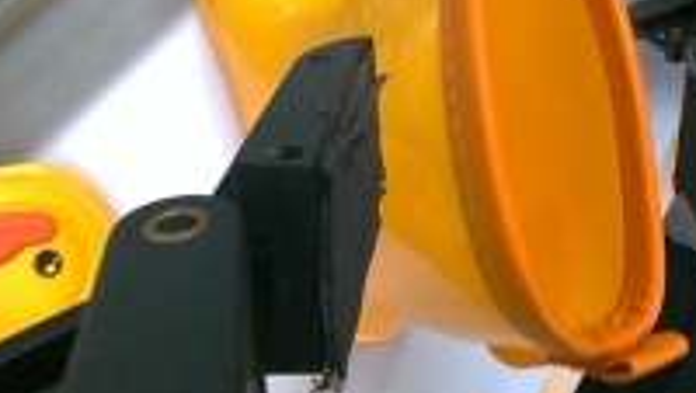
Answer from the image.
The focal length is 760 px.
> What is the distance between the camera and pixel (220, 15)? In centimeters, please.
32.0 centimeters.
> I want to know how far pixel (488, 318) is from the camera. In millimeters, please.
175 millimeters.
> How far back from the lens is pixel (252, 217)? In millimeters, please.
82 millimeters.
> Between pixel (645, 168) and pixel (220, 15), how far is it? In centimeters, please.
20.5 centimeters.
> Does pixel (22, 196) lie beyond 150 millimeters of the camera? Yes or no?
Yes.
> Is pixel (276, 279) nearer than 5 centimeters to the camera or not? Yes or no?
No.
